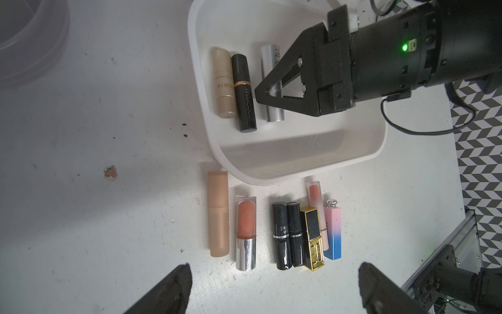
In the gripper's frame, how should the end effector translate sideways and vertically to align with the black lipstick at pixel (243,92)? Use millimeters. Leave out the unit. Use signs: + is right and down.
[-27, -70]
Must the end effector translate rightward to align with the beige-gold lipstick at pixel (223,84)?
no
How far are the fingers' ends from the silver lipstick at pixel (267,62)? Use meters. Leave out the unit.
0.215
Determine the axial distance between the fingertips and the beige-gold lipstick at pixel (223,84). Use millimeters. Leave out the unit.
161
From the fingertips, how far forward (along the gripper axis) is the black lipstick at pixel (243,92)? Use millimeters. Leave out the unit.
161
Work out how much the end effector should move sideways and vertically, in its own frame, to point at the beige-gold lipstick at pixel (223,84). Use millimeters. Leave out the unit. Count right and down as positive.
[-50, -78]
